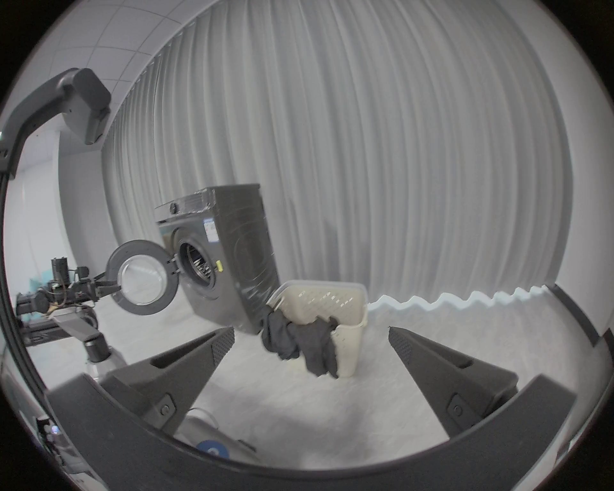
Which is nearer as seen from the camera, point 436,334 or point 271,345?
point 271,345

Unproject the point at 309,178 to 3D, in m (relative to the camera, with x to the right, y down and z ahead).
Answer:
(0.014, -0.384, 0.919)

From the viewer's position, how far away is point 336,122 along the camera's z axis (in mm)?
725

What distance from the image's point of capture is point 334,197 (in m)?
0.864

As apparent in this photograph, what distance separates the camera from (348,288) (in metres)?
0.699

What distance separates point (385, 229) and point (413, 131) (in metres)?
0.520

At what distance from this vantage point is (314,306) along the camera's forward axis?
0.799 metres

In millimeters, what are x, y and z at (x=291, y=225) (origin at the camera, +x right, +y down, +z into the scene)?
(-107, -130, 1095)

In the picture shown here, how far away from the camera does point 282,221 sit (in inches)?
42.43

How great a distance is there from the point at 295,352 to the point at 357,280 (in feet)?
1.982

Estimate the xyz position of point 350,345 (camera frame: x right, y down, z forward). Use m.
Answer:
(0.146, 0.345, 0.506)

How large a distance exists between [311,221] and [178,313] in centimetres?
135.1

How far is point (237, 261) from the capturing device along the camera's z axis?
78.7cm

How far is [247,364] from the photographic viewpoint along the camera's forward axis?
71.1 cm

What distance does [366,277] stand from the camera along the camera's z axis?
96.5cm

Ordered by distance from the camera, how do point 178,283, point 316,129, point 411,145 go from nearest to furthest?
point 411,145, point 316,129, point 178,283

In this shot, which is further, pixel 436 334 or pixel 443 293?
pixel 443 293

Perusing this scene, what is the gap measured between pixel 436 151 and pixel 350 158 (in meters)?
0.445

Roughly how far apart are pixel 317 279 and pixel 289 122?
0.992 m

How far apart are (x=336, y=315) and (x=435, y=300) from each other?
0.674 metres

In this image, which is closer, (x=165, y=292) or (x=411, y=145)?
(x=411, y=145)

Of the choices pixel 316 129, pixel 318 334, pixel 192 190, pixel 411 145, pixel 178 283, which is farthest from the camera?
pixel 192 190

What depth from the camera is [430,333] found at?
27.61 inches
